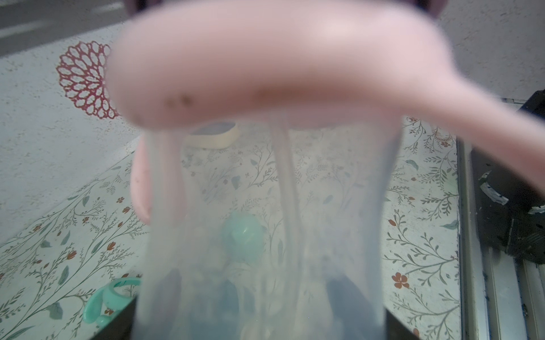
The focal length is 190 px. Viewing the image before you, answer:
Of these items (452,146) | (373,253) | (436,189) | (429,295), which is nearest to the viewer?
(429,295)

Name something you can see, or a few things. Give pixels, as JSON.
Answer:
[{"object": "clear baby bottle", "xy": [266, 220]}, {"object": "pink two-handled ring", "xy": [266, 64]}]

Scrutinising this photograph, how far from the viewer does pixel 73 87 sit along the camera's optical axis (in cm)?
44.6

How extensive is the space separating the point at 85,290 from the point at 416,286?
473 mm

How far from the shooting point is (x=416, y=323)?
21.2 cm

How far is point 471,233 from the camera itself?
264mm

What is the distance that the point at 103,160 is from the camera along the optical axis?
1.729 ft

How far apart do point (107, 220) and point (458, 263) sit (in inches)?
22.94

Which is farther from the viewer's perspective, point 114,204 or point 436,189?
point 114,204

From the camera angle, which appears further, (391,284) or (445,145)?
(445,145)

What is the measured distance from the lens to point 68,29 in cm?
41.7

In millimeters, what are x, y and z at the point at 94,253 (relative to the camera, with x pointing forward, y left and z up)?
(340, 295, -143)

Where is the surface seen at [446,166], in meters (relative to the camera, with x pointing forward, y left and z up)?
(0.345, -0.340, 0.002)

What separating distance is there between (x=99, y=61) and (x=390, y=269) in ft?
2.350

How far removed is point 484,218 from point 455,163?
0.114 metres

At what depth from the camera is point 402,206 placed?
12.03 inches

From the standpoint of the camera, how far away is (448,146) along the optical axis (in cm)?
37.5

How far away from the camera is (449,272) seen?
0.779 ft
